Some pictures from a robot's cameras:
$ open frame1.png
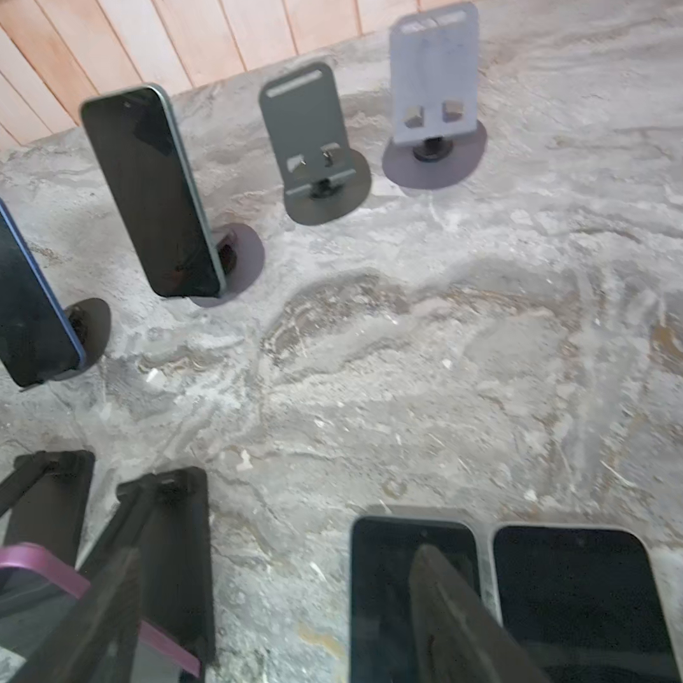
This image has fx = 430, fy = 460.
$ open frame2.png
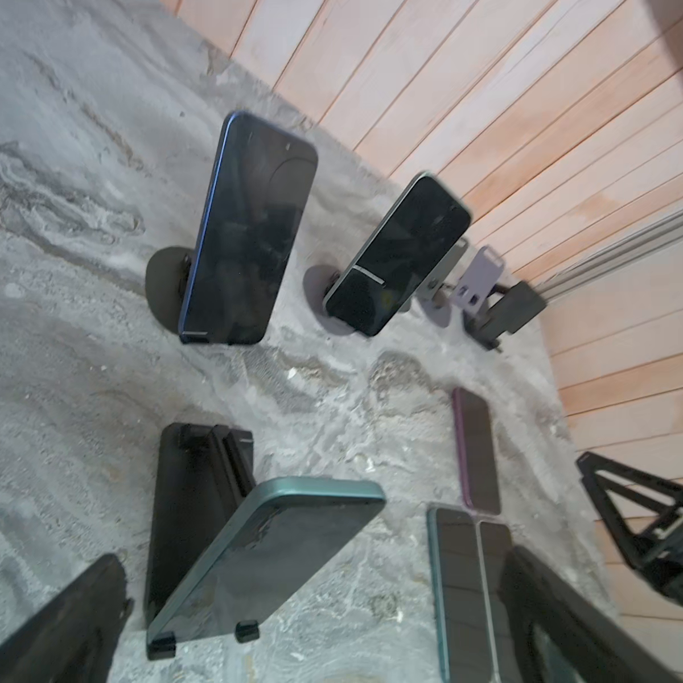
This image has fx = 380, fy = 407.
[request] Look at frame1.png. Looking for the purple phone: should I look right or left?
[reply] left
